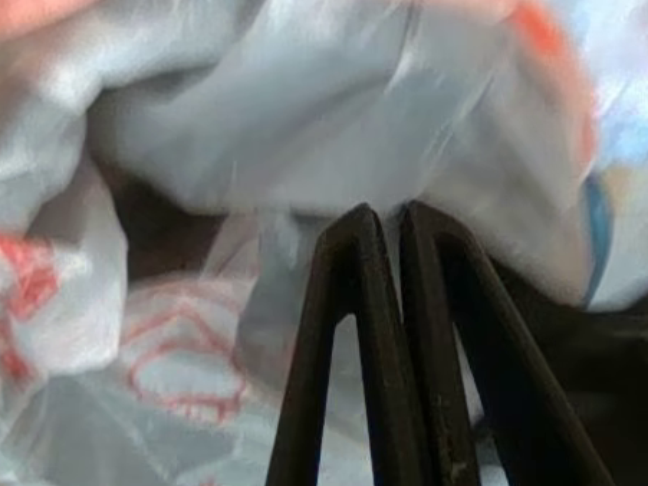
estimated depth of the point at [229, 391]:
0.35 m
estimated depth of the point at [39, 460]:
0.32 m
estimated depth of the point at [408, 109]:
0.33 m
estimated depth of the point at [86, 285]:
0.31 m
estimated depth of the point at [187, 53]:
0.28 m
